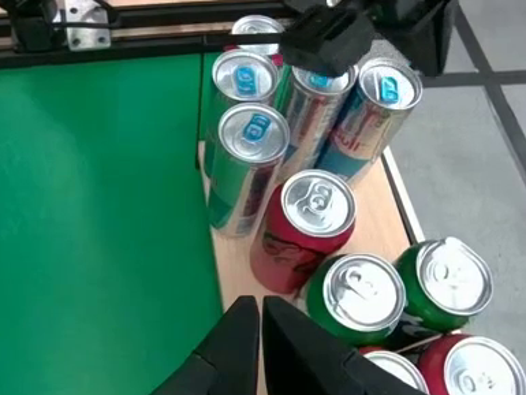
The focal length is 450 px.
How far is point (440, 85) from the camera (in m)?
1.677
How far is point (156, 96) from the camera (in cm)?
54.0
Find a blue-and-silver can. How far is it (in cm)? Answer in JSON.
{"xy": [381, 103], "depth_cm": 34.7}
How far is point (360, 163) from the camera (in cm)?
41.6
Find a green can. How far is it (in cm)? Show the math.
Pixel: (354, 291)
Edge pixels: (319, 269), (396, 323)
Apparent span = √((396 - 319)² + (323 - 269)²) = 94 px
Actual span ≈ 5.9 cm
Depth = focal length · actual span / apparent span = 450 · 5.9 / 94 = 28.2 cm
